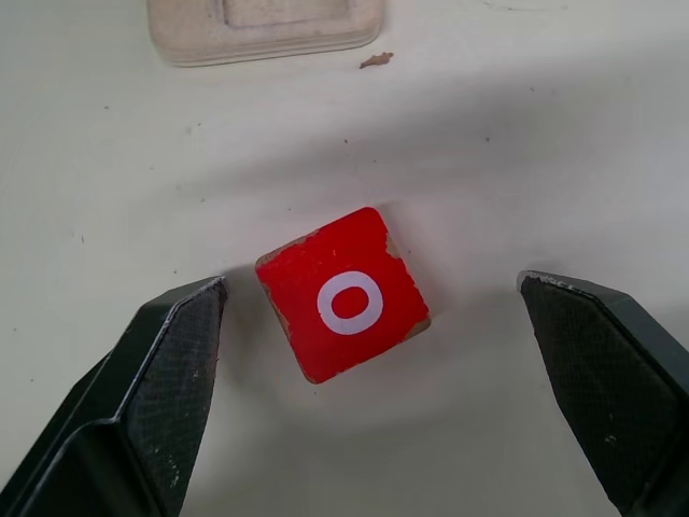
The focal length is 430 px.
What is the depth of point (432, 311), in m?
0.107
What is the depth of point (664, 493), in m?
0.060
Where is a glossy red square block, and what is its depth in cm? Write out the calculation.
Position in the image: (341, 295)
Edges: (312, 233), (374, 356)
Size in pixels = √((374 - 312)² + (356 - 233)²) = 138 px
Actual size ≈ 3.2 cm
Depth = focal length · actual size / size in pixels = 430 · 3.2 / 138 = 10.0 cm
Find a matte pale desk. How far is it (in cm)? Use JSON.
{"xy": [516, 130], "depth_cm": 11.6}
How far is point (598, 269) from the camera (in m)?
0.110
